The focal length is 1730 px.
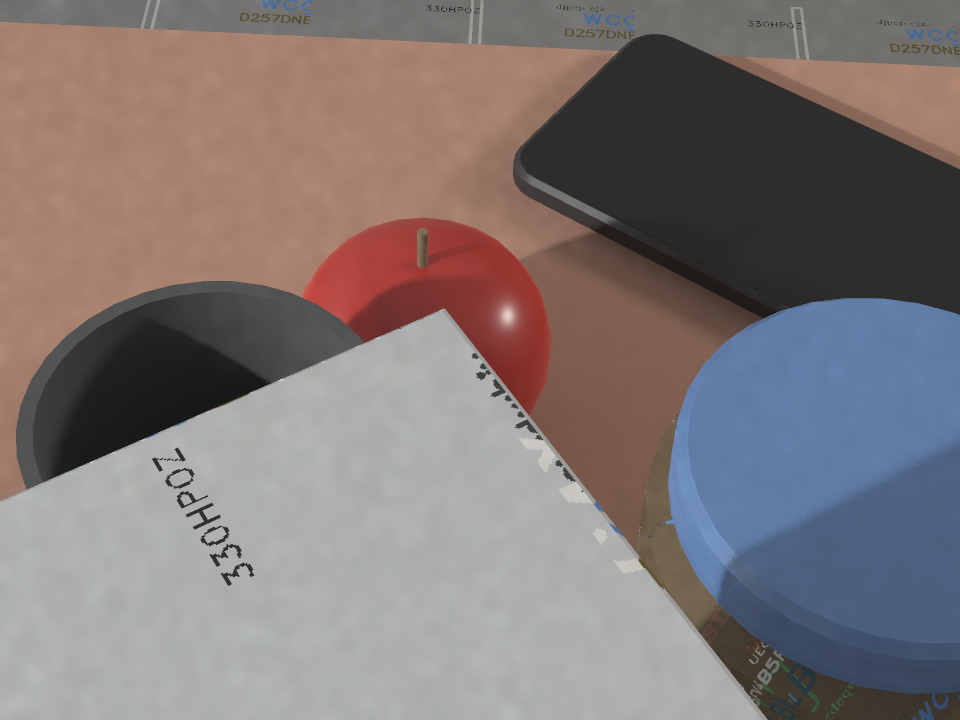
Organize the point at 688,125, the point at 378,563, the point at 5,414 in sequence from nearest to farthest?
the point at 378,563
the point at 5,414
the point at 688,125

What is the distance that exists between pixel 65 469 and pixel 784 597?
144 mm

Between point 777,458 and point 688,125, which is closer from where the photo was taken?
point 777,458

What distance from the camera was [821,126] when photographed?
49.1cm

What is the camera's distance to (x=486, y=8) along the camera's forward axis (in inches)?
73.95

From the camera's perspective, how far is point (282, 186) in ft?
1.578

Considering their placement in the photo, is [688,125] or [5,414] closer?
[5,414]

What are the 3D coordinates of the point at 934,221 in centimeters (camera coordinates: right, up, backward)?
(12.3, 3.7, -46.8)

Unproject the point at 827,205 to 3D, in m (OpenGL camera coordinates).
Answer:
(0.094, 0.042, -0.470)

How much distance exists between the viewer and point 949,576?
290 mm

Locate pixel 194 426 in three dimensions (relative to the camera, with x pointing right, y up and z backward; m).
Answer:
(-0.031, -0.007, -0.186)

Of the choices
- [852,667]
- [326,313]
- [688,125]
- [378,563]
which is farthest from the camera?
[688,125]

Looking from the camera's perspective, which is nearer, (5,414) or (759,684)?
(759,684)

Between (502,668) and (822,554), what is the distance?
136 mm

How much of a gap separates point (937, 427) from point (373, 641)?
0.555 ft

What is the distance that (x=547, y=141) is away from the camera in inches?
19.04

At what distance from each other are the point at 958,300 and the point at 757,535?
179 millimetres

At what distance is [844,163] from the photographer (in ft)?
1.579

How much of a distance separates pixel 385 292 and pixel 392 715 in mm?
224

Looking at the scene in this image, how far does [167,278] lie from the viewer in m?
0.458

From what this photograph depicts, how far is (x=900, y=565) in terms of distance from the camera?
0.955ft

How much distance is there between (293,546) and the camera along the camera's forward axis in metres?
0.176

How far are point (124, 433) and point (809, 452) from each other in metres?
0.142
